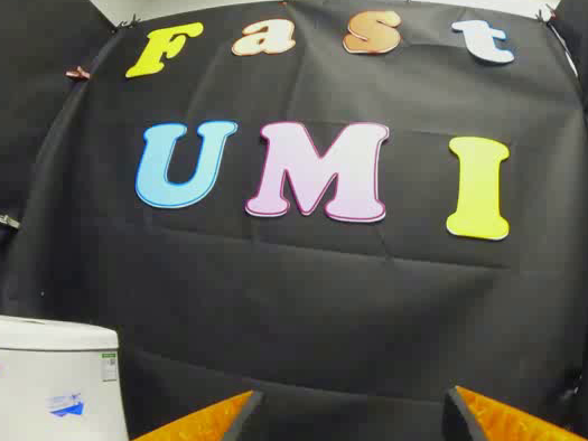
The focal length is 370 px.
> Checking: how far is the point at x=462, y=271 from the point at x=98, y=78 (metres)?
Somewhere around 1.850 metres.
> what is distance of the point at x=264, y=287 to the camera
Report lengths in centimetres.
The camera is 89.5 centimetres from the point at x=264, y=287.
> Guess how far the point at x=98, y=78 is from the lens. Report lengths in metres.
Roughly 1.525 metres.
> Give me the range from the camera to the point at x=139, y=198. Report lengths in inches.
44.0 inches, roughly.
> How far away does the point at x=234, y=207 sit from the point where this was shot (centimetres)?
I'd estimate 100.7 centimetres.
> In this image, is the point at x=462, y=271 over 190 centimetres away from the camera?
No
